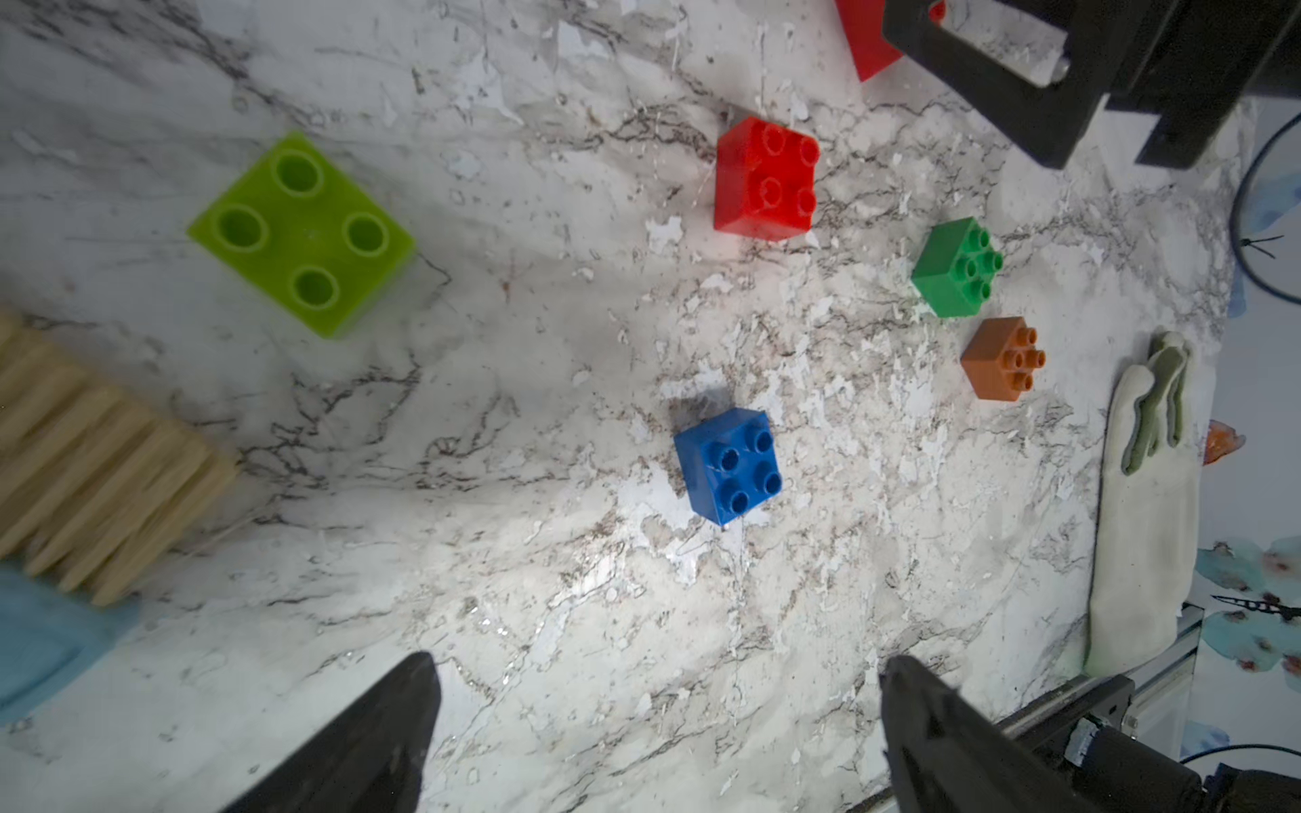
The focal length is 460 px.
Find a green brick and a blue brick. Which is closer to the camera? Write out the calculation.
Green brick: at (300, 232), depth ≈ 10.5 cm
Blue brick: at (725, 450), depth ≈ 16.1 cm
Comparison: 10.5 < 16.1
Answer: green brick
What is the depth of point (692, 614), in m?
0.19
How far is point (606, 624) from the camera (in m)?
0.17
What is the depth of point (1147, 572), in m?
0.39
